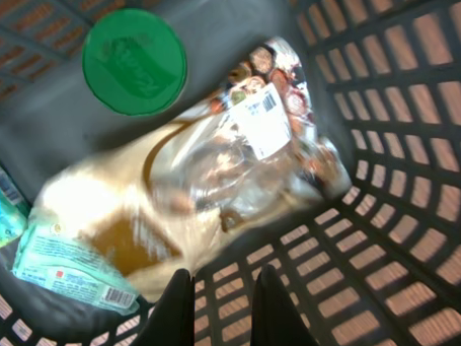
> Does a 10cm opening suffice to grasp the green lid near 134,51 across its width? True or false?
true
